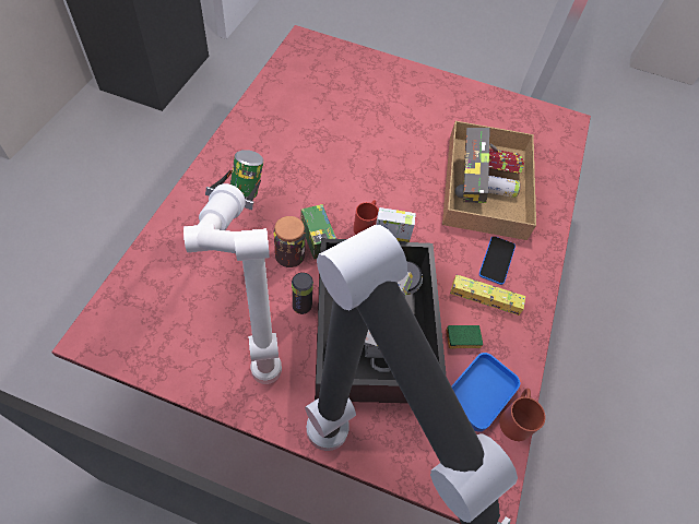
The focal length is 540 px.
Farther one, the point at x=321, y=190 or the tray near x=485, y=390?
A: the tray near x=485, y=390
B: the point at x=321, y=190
B

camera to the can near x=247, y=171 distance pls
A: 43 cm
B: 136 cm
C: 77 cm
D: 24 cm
B

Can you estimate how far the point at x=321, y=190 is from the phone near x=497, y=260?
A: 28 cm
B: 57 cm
B

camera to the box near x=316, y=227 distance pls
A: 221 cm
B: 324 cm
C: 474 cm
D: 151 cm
D

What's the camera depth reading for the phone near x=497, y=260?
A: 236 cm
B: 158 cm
B

